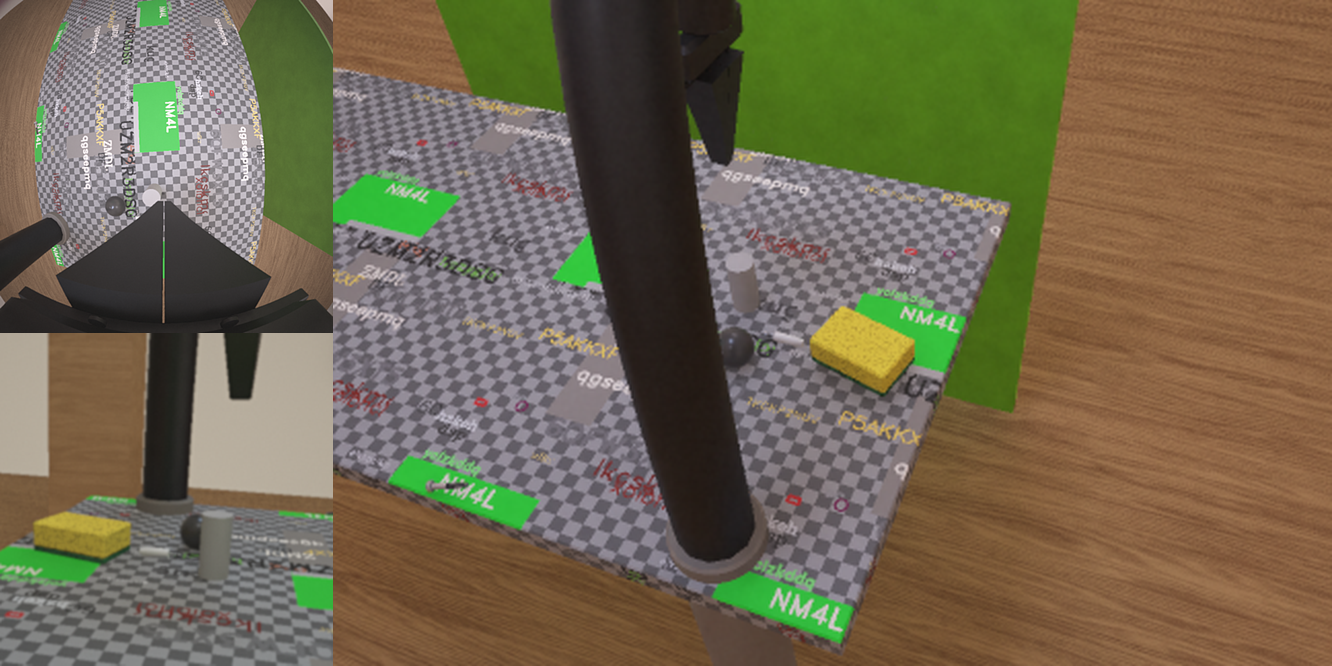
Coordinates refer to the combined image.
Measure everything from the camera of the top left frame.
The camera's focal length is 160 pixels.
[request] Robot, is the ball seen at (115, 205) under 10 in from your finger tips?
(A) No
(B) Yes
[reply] (B)
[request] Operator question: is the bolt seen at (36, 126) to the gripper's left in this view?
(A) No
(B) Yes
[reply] (B)
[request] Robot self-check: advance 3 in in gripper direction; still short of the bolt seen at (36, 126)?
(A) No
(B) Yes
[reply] (B)
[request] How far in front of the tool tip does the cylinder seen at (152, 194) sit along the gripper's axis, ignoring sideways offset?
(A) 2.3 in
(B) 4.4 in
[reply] (B)
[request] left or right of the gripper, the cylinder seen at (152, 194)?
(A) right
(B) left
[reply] (B)
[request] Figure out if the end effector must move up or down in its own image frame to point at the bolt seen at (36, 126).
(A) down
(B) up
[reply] (B)
